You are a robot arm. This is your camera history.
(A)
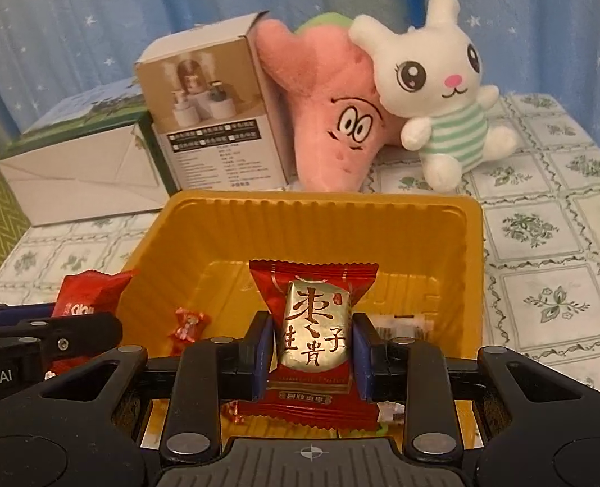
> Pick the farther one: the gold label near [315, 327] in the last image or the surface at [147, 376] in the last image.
the gold label near [315, 327] in the last image
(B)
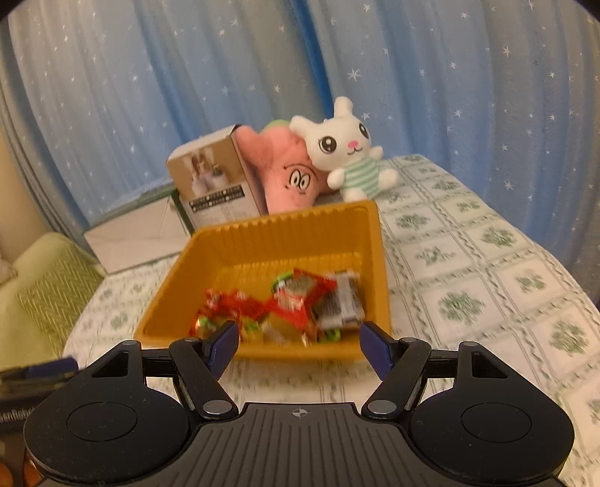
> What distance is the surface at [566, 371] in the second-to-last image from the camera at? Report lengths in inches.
approx. 9.4 inches
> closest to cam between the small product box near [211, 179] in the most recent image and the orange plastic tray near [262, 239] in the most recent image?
the orange plastic tray
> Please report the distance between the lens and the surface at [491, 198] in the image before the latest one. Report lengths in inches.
approx. 14.9 inches
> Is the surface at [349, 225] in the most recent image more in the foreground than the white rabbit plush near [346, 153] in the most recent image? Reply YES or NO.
YES
